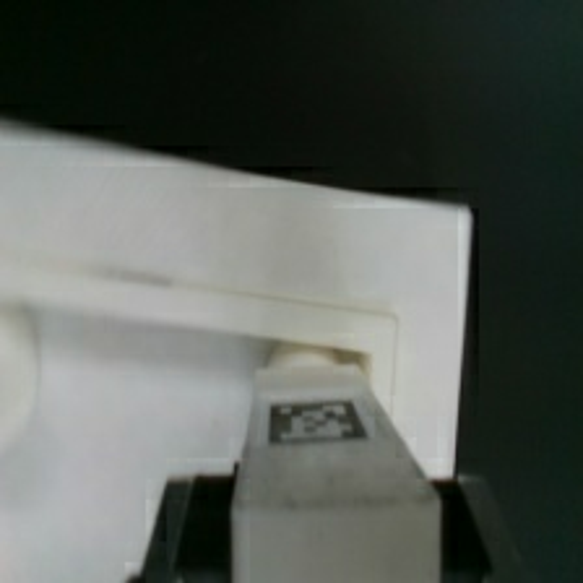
Q: Estimate how far from the lens the spot at pixel (157, 128) is. (in centimetres) Roughly is fine. Number only.
A: 15
Q: Tell me the distance from the viewpoint to the spot at pixel (24, 35). (in centimetres) Roughly is fine. Number only.
A: 14
Q: What depth does the camera see the spot at pixel (316, 342) at (centimetres)? Roughly is fine. Number only.
A: 13
Q: closer one? the spot at pixel (389, 404) / the spot at pixel (566, 488)
A: spot at pixel (389, 404)
